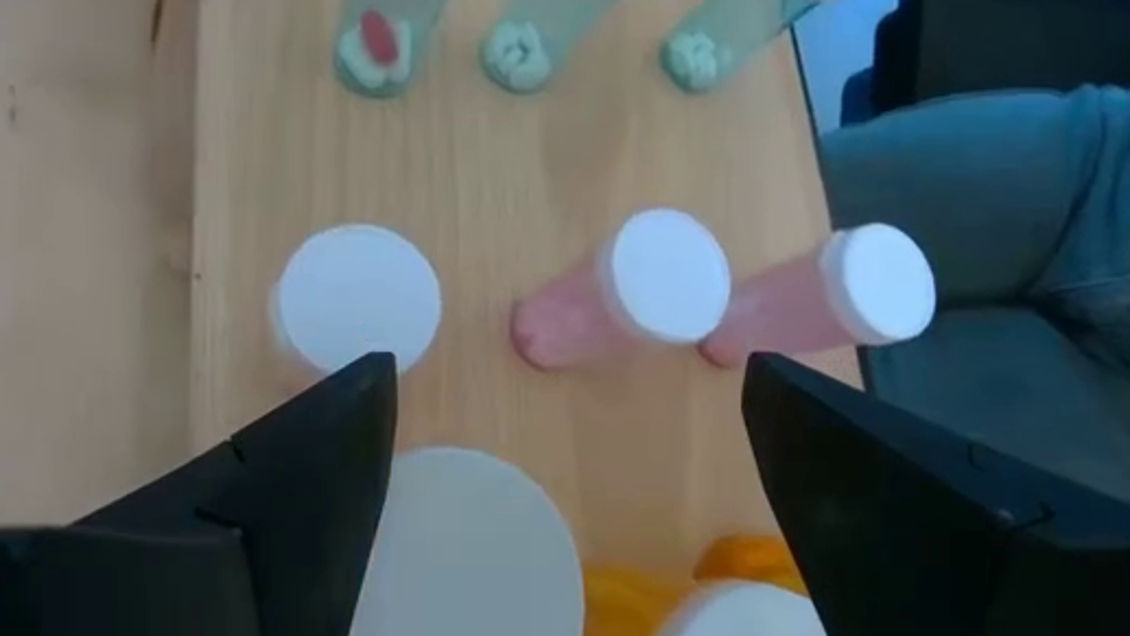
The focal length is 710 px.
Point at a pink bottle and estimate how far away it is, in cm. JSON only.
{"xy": [849, 293], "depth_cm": 15.1}
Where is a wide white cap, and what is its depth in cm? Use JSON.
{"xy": [357, 296], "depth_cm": 11.6}
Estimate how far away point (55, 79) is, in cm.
21.1
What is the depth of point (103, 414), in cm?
19.3
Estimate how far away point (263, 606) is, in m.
0.063
